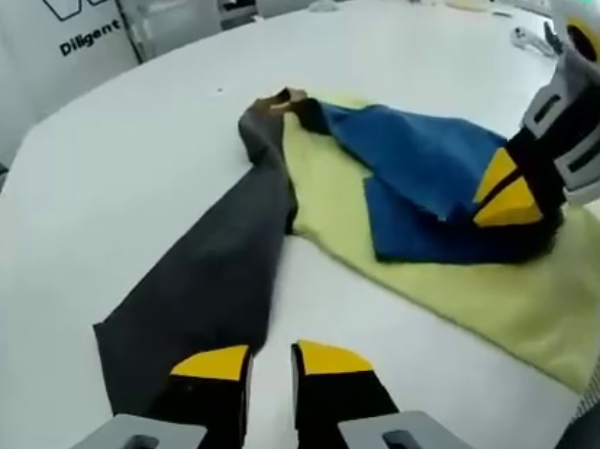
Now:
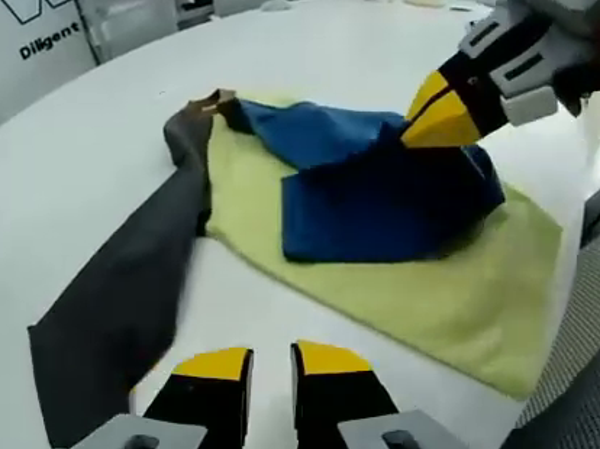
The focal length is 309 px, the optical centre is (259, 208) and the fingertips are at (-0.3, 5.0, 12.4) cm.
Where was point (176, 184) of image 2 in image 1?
[255, 181]
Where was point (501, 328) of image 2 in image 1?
[563, 329]
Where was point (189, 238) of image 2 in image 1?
[278, 236]
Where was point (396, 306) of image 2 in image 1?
[475, 305]
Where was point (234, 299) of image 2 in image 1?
[327, 297]
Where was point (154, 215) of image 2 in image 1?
[237, 211]
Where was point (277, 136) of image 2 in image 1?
[353, 137]
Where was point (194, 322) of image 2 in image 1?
[288, 320]
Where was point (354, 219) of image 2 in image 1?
[437, 222]
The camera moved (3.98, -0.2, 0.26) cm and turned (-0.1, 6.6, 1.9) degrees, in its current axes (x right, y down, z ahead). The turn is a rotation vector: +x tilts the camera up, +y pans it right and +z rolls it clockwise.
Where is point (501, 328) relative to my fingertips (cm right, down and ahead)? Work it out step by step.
Same point in image 1: (563, 329)
Lens distortion: too large to triangulate
Depth ≈ 13.4 cm
Right of the camera ≈ 14.7 cm
Down from the camera ≈ 7.3 cm
Offset = (right, down, depth) - fingertips = (14.7, 7.3, 13.4) - (-0.3, 5.0, 12.4) = (15.0, 2.3, 1.0) cm
If I closed now, would that point be between the fingertips? no
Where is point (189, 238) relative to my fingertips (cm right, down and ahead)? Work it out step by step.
Same point in image 1: (278, 236)
Lens distortion: small
Corrected for the turn = (278, 236) rotated by (0.1, -6.6, -1.9) degrees = (243, 235)
Shift in x = 243 - 189 = 54 px
Pixels from centre = 243 - 259 = -16 px
Depth = (focal length × move right - pixels from centre × move ahead) / shift = (309 × 3.98 - (-16) × 0.26) / 54 = (1229.82 - (-4.16)) / 54 = 1233.98 / 54 = 22.9 cm
Right of the camera = (x - centre x) × depth / focal length = (189 - 259) × 22.9 / 309 = -5.2 cm
Down from the camera = (y - centre y) × depth / focal length = (238 - 208) × 22.9 / 309 = 2.2 cm
Offset = (right, down, depth) - fingertips = (-5.2, 2.2, 22.9) - (-0.3, 5.0, 12.4) = (-4.9, -2.8, 10.5) cm
If I closed now, would that point be between the fingertips? no
